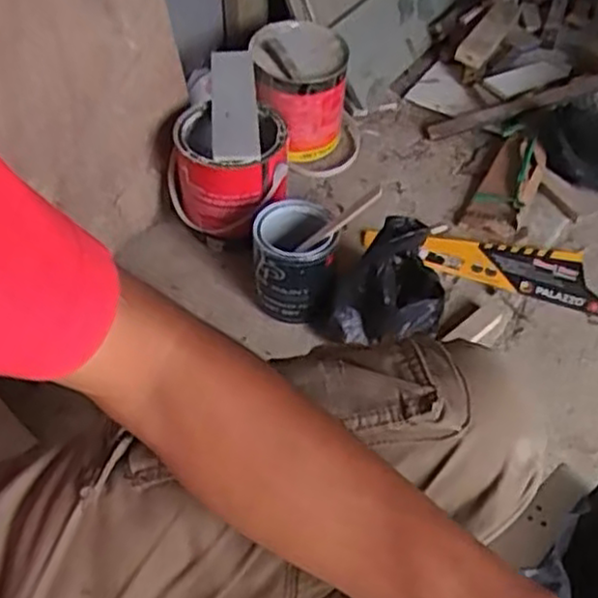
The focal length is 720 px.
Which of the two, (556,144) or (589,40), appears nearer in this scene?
(556,144)

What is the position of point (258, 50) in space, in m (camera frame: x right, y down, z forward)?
(-0.061, -0.375, 1.103)

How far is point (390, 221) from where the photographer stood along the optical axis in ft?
3.032

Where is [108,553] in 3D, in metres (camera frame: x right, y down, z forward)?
(-0.108, 0.145, 0.412)

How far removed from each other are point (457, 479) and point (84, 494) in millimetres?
214

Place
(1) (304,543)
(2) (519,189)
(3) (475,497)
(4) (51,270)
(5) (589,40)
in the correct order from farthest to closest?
(5) (589,40) > (2) (519,189) > (3) (475,497) > (1) (304,543) > (4) (51,270)

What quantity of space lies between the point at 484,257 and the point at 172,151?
1.519 feet

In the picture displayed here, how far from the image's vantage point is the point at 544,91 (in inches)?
48.98

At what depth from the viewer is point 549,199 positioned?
1109mm

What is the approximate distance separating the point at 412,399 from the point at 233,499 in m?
0.114

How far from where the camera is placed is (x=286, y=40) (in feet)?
3.675

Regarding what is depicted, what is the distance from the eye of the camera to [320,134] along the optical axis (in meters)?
1.146

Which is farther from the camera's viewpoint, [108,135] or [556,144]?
[556,144]

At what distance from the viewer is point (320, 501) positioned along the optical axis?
1.123ft

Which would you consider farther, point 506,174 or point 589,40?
point 589,40

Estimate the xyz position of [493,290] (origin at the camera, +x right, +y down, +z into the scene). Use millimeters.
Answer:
(271, -12, 1003)

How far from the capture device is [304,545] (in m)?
0.347

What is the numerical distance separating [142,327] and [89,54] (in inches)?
24.63

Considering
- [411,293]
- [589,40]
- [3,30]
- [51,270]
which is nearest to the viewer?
[51,270]

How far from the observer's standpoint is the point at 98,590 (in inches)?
16.18

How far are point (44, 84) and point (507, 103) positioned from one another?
77.2 centimetres

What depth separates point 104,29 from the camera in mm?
880

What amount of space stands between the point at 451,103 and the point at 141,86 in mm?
577
